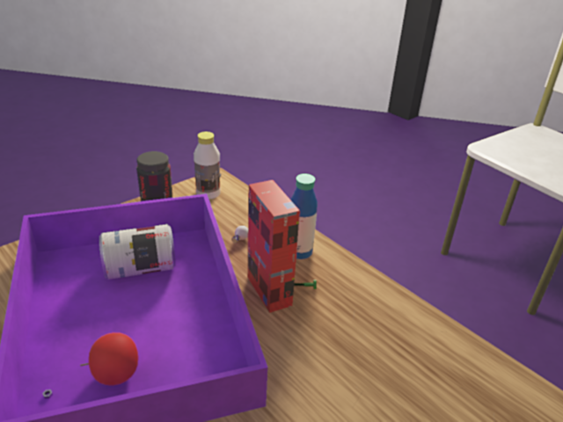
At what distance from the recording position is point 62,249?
88.5 cm

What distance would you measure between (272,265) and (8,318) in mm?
347

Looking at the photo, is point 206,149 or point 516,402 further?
point 206,149

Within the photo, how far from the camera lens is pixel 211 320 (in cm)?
76.2

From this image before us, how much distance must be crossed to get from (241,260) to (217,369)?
0.24m

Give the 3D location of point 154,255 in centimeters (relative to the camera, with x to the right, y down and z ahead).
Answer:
(-19.9, 7.0, 80.2)

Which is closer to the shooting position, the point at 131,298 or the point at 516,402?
the point at 516,402

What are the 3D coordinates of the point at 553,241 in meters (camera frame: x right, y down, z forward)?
(1.123, 0.125, 2.088)

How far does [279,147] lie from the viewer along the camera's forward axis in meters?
2.69

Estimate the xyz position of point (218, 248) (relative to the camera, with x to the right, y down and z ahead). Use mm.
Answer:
(-101, 60, 819)

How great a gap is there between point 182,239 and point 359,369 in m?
0.40

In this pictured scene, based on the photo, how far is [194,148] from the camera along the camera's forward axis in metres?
2.63

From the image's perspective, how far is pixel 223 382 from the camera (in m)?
0.60

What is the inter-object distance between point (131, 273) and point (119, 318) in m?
0.08

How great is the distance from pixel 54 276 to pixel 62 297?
5.6 cm

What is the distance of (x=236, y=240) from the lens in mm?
908

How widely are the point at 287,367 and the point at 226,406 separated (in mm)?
110

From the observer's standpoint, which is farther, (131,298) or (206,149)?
(206,149)

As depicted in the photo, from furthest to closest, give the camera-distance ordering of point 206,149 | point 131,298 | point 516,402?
1. point 206,149
2. point 131,298
3. point 516,402

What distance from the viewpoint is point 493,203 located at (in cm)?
231.4

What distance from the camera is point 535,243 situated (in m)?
2.07

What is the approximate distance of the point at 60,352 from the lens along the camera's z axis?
702 millimetres

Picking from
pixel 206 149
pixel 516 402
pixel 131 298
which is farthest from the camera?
pixel 206 149
